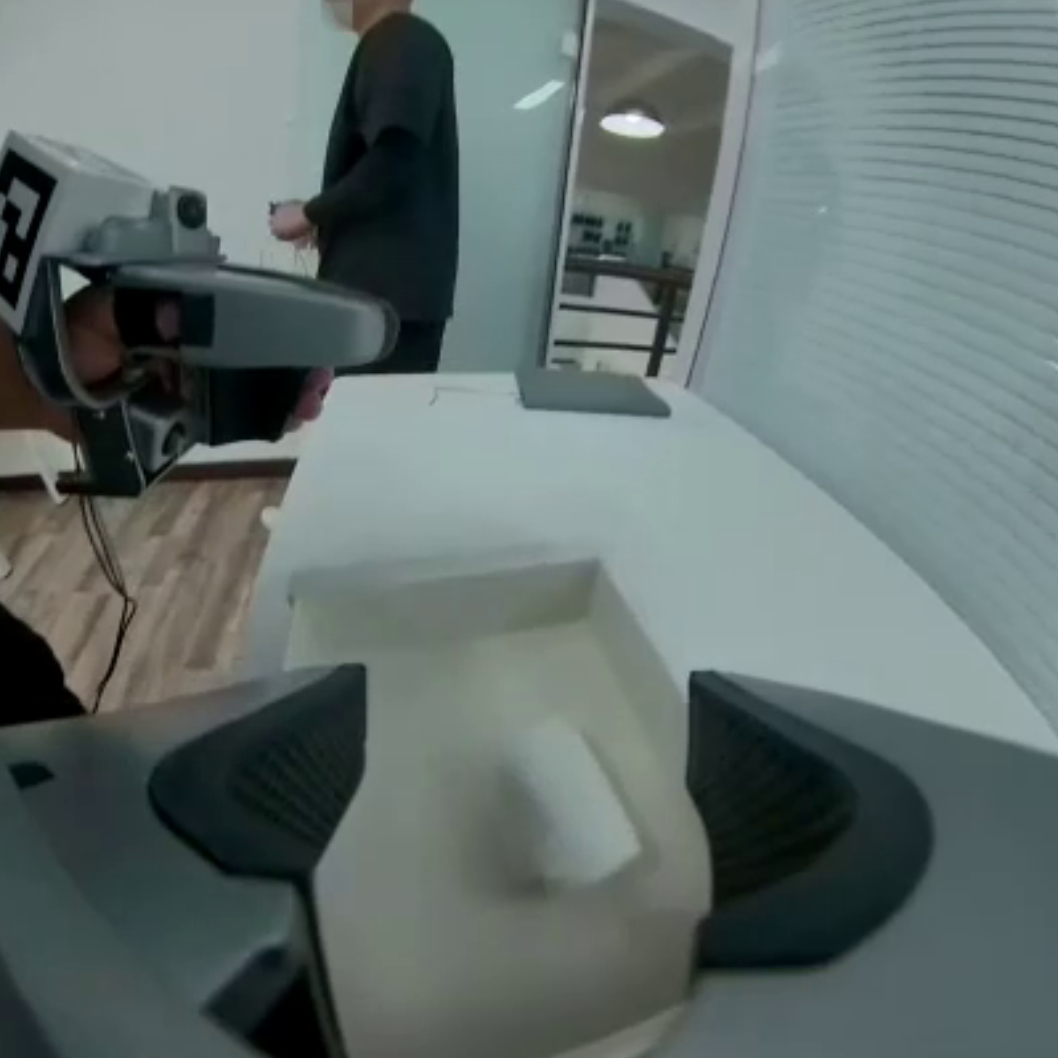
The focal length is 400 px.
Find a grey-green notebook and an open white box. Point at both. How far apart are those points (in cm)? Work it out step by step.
Grey-green notebook: at (592, 391), depth ≈ 57.6 cm
Open white box: at (454, 608), depth ≈ 20.5 cm
Gap across the image ≈ 24.8 cm
Depth gap = 57.6 - 20.5 = 37.1 cm
Distance = √(gap across the image² + depth gap²) = √(24.8² + 37.1²) = 44.6 cm
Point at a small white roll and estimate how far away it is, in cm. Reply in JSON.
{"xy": [563, 812], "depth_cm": 15.0}
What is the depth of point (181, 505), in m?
1.412
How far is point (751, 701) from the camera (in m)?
0.071
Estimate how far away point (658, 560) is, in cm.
30.2
